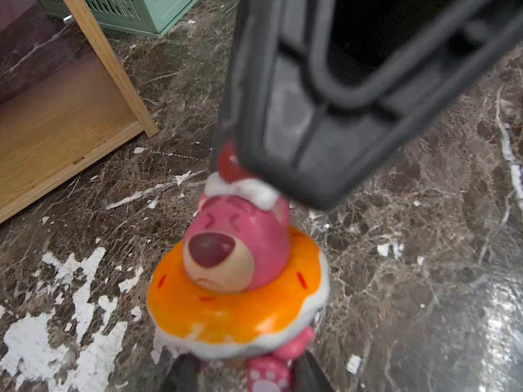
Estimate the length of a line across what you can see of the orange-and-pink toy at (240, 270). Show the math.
True size ~ 4.1 cm
Opposite edges: (182, 238), (316, 312)
Apparent size = sqrt((316 - 182)**2 + (312 - 238)**2) = 153 px
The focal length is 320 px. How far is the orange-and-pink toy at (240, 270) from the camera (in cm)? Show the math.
Depth = focal length * true size / apparent size = 320 * 4.1 / 153 = 8.6 cm
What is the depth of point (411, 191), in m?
0.212
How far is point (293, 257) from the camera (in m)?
0.091
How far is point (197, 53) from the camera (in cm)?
35.2
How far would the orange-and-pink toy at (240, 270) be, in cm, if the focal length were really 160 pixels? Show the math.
Depth = focal length * true size / apparent size = 160 * 4.1 / 153 = 4.3 cm
